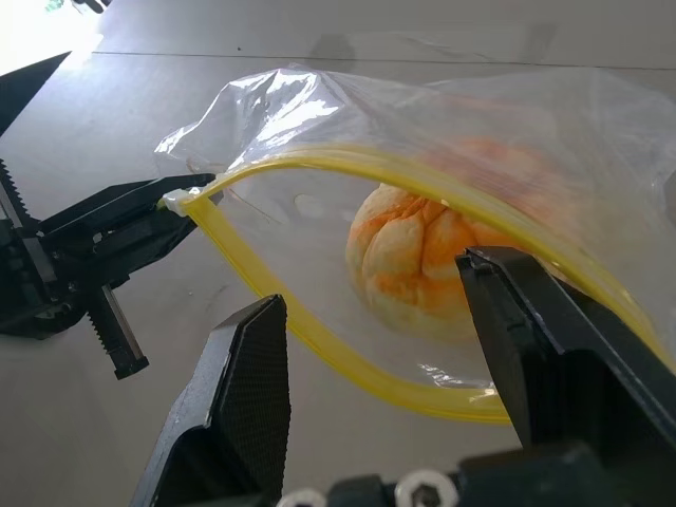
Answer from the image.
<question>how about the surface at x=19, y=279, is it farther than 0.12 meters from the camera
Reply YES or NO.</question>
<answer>YES.</answer>
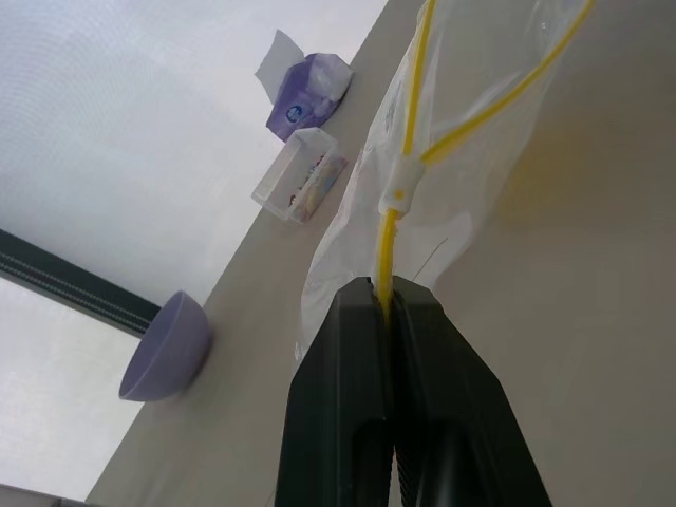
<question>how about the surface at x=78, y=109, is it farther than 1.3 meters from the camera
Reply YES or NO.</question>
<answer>NO.</answer>
